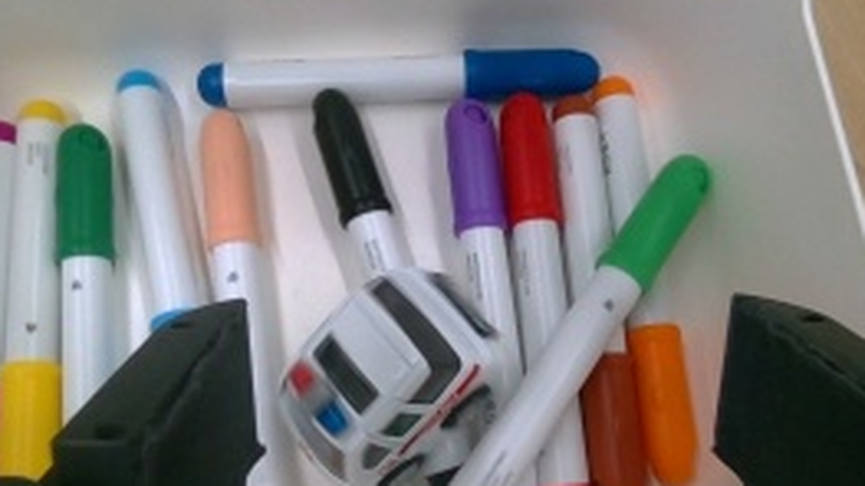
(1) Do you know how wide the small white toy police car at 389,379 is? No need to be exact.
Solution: It's about 6 cm across.
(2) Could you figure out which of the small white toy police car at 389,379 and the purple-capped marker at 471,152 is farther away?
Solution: The purple-capped marker is farther.
